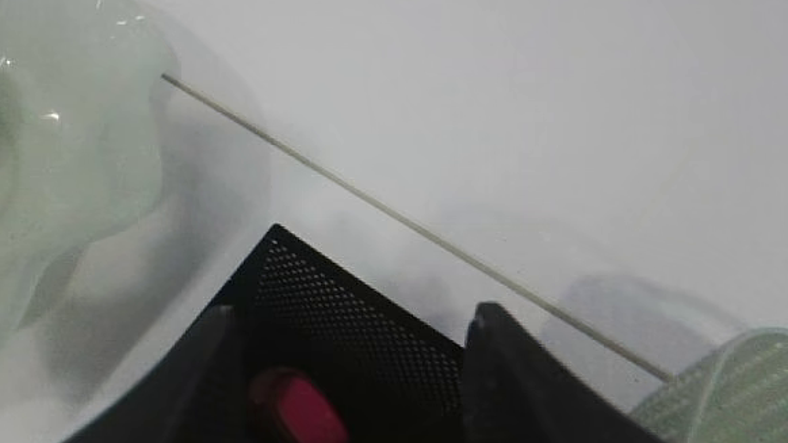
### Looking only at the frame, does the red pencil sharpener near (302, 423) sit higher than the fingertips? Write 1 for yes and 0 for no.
0

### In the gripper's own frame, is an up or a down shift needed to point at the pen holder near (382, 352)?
Down

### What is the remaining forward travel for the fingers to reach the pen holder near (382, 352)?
51 mm

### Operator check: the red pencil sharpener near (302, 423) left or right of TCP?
Left

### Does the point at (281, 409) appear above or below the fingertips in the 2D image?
Below

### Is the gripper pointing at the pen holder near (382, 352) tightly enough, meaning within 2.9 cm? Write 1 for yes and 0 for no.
0

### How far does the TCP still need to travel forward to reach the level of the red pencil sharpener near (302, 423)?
65 mm

